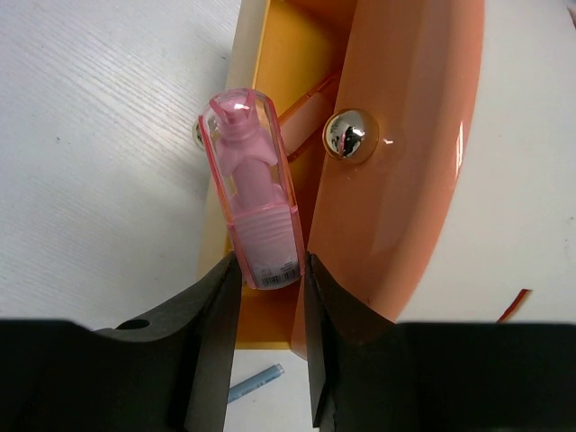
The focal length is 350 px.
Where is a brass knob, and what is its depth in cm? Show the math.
Position in the image: (351, 130)
Edges: (323, 136), (377, 136)
Span in the image = 377 - 323 = 54 px
Actual span: about 2.2 cm
Depth = focal length * actual span / span in the image = 350 * 2.2 / 54 = 14.3 cm
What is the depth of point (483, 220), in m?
0.118
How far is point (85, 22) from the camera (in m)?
0.284
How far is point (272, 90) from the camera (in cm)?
23.1
